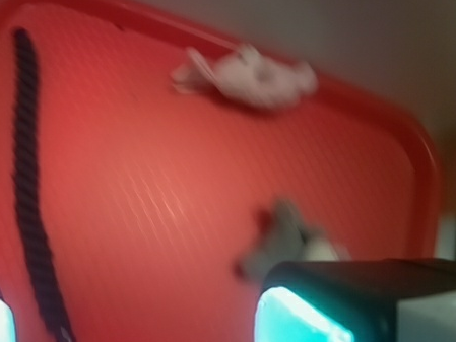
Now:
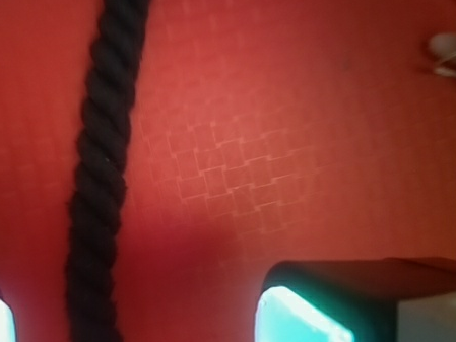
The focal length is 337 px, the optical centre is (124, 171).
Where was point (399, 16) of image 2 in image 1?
[159, 71]
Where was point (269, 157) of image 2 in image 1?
[105, 144]
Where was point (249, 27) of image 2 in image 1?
[87, 90]
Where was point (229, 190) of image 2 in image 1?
[89, 162]
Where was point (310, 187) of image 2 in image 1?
[127, 154]
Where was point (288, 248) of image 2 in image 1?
[122, 183]
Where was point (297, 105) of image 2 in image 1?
[114, 119]
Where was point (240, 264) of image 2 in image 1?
[100, 195]
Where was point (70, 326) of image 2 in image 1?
[22, 241]
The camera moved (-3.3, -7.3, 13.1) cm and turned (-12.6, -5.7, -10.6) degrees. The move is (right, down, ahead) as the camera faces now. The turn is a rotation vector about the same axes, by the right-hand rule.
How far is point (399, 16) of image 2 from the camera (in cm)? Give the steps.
Same point in image 1: (159, 71)
Lens distortion: too large to triangulate
Depth ≈ 12.2 cm
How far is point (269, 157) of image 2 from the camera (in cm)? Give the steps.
Same point in image 1: (105, 144)
Lens distortion: small
With the camera's turn undone = (105, 144) rotated by (12.6, 5.7, 10.6) degrees = (151, 67)
Parallax in x = 151 - 269 = -118 px
Pixels from centre = 151 - 124 = 27 px
Depth = (focal length * move right - pixels from centre * move ahead) / parallax = (337 * (-3.3) - 27 * 13.1) / (-118) = (-1112.1 - 353.7) / (-118) = -1465.8 / (-118) = 12.4 cm
